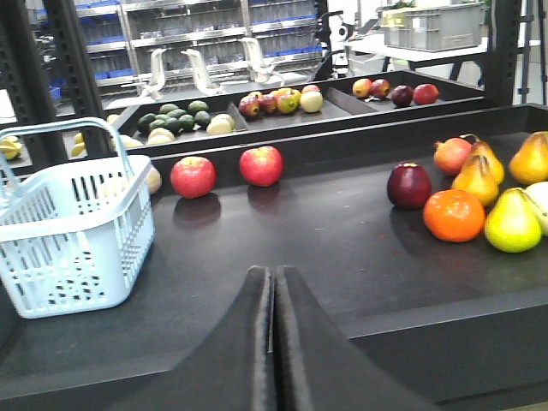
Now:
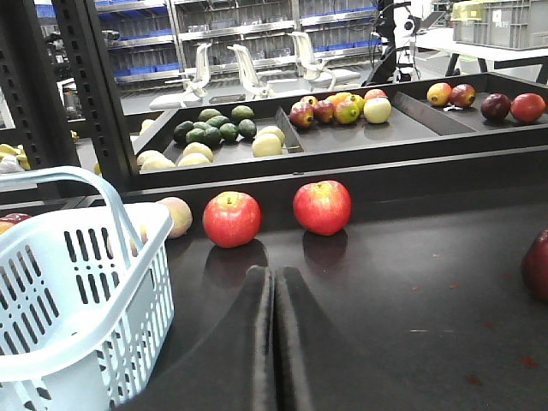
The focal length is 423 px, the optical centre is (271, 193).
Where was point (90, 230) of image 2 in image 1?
[90, 177]
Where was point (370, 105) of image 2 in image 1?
[305, 97]
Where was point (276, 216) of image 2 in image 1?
[227, 176]
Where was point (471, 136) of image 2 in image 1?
[375, 114]
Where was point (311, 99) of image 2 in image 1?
[257, 94]
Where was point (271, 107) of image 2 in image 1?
[224, 102]
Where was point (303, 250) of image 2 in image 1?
[247, 196]
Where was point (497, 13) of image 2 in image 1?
[416, 20]
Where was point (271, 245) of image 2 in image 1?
[223, 195]
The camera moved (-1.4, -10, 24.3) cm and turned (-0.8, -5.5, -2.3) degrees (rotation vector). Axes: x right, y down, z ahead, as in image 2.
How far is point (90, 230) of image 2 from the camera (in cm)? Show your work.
Match in image 1: (90, 177)
Lens distortion: small
With the camera's turn undone = (90, 177) rotated by (0.8, 5.5, 2.3) degrees = (137, 166)
Shift in y = 166 - 230 = -64 px
Pixels from centre = 166 - 193 = -27 px
Depth = (focal length · move down - pixels from centre · move ahead) / shift = (423 · (-10) - (-27) · 24.3) / (-64) = (-4230 - (-656.1)) / (-64) = -3573.9 / (-64) = 55.8 cm
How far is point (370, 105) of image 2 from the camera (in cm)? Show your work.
Match in image 1: (305, 97)
Lens distortion: small
With the camera's turn undone = (305, 97) rotated by (0.8, 5.5, 2.3) degrees = (351, 92)
Shift in x = 351 - 370 = -19 px
Pixels from centre = 351 - 271 = 80 px
Depth = (focal length · move right - pixels from centre · move ahead) / shift = (423 · (-1.4) - 80 · 24.3) / (-19) = (-592.2 - 1944) / (-19) = -2536.2 / (-19) = 133.5 cm
